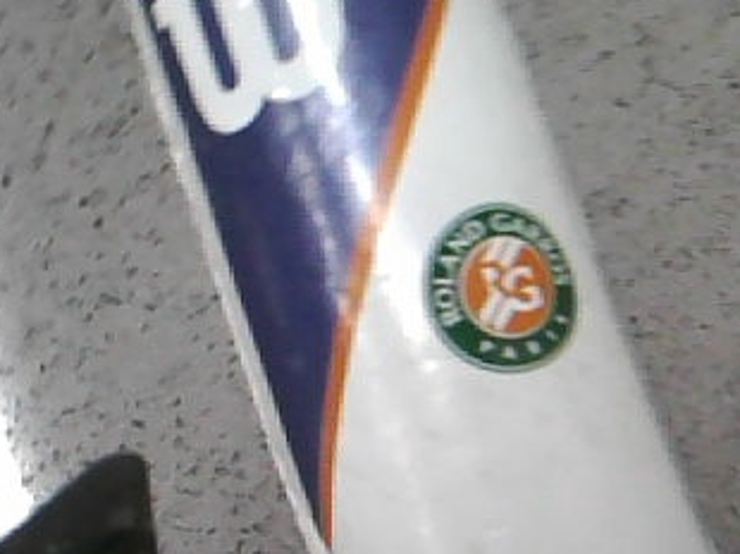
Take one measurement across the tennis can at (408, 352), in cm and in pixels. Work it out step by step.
True size ~ 6.3 cm
Edge pixels: (259, 407), (602, 283)
Size in the image = sqrt((602 - 259)**2 + (407 - 283)**2) = 365 px
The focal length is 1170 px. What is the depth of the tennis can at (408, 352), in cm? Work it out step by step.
Depth = focal length * true size / size in the image = 1170 * 6.3 / 365 = 20.2 cm
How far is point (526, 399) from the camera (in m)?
0.20
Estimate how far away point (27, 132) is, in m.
0.26
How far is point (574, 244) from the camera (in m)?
0.21
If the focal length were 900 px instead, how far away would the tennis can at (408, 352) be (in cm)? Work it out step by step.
Depth = focal length * true size / size in the image = 900 * 6.3 / 365 = 15.5 cm
